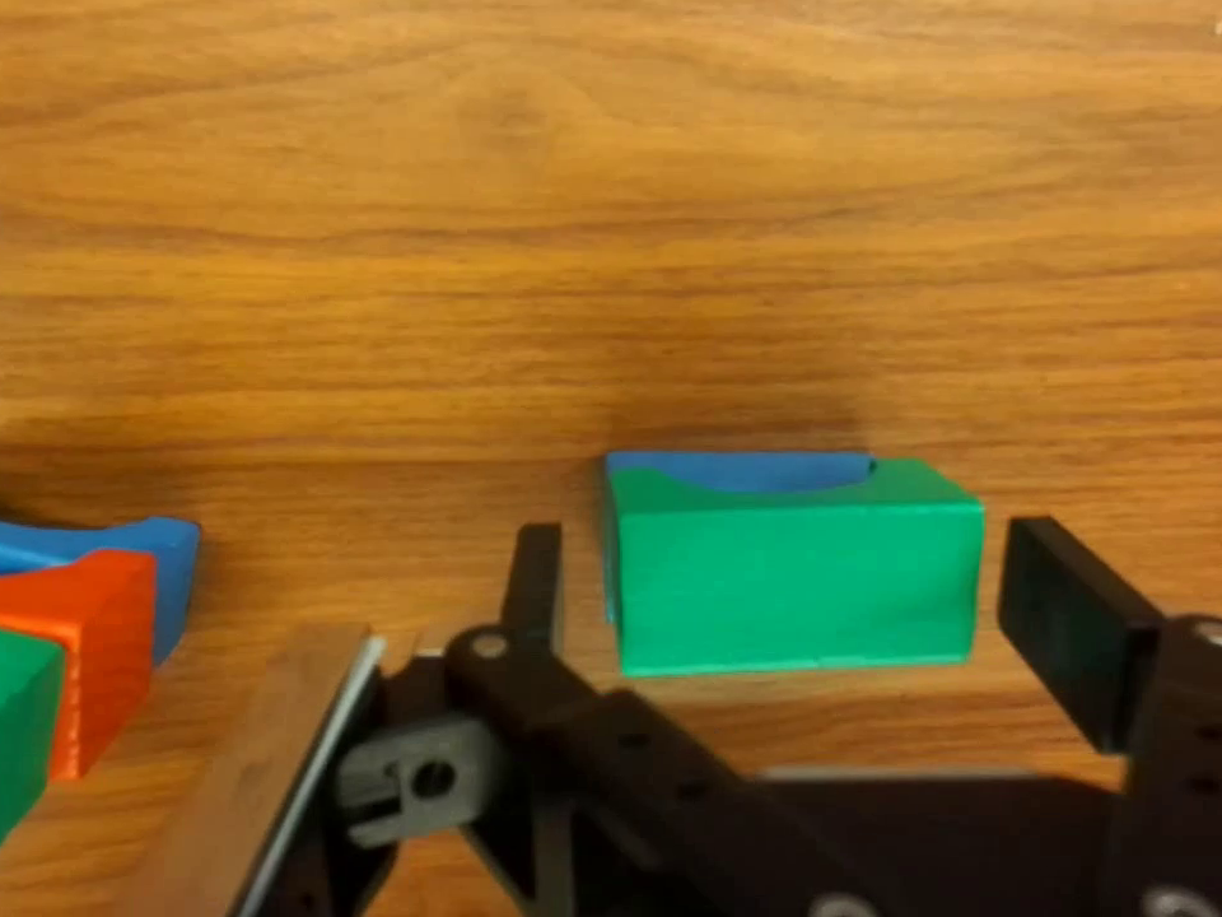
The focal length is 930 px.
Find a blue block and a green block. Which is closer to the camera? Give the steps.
Blue block: pixel (760, 471), depth: about 18.4 cm
Green block: pixel (797, 592), depth: about 15.6 cm
Depths: 15.6 < 18.4
Closer to the camera: green block
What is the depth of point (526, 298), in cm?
18.7
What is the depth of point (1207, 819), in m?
0.083
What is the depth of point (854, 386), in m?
0.195
